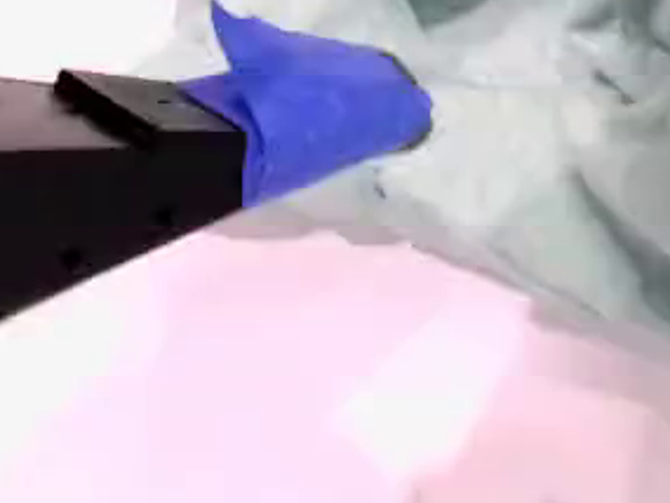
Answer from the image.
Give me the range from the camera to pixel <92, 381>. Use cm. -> 23.7
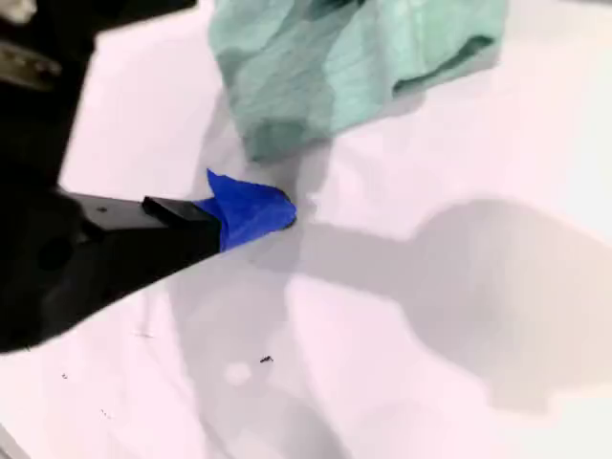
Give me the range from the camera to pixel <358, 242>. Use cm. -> 9.7
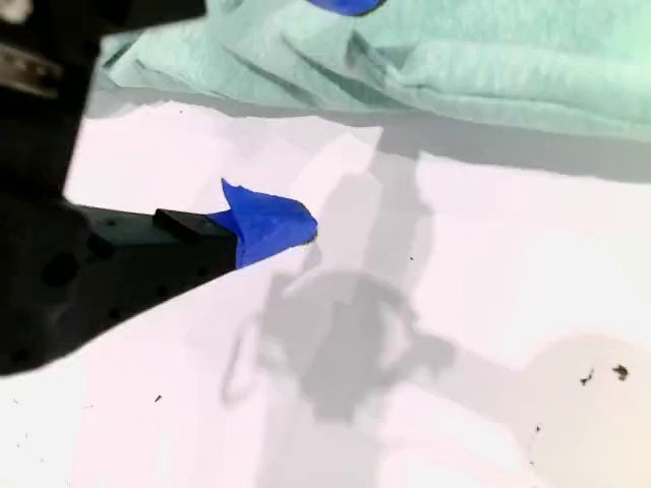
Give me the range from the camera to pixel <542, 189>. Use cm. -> 10.6
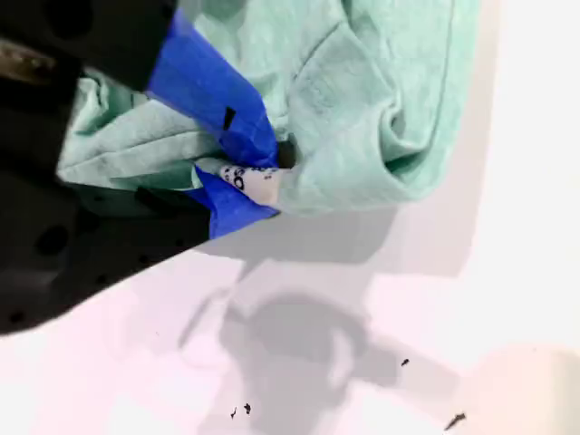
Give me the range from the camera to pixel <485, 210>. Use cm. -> 10.4
